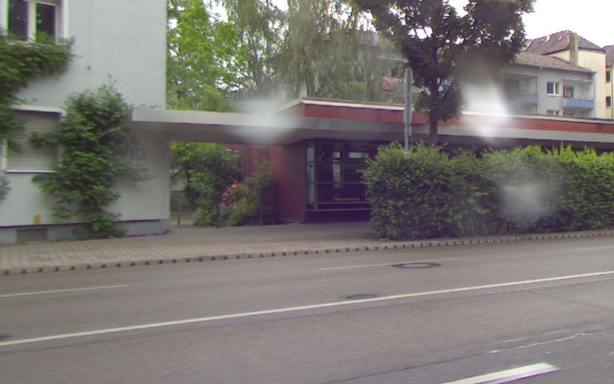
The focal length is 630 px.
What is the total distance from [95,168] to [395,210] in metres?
7.35

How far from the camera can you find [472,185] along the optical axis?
664 inches

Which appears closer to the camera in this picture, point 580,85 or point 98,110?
point 98,110

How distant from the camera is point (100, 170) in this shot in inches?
640

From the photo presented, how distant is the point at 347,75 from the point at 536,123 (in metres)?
16.9

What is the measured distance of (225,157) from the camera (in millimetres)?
25768

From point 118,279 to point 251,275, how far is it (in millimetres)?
1933

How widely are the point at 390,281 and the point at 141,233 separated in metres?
9.60

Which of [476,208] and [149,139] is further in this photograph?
[149,139]

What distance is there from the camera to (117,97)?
16594 millimetres

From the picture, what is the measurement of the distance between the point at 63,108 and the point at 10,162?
1.66 metres

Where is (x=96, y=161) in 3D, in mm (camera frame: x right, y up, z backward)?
(-5021, 719, -16155)

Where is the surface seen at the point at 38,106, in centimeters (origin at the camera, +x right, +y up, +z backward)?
(-624, 195, -1585)

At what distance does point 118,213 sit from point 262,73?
73.8 ft

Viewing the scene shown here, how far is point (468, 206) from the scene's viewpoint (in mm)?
16323

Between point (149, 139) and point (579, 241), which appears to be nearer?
point (579, 241)

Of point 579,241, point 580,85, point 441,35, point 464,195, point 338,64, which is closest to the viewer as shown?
point 579,241

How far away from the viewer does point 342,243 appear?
1425 cm

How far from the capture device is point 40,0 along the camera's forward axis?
1611 cm

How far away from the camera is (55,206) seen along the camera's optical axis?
632 inches

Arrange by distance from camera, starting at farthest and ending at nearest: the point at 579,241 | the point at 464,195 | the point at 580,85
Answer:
the point at 580,85, the point at 464,195, the point at 579,241

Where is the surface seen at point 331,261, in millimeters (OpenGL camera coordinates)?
(459, -1161, -11137)

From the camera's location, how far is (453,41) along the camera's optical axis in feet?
59.0
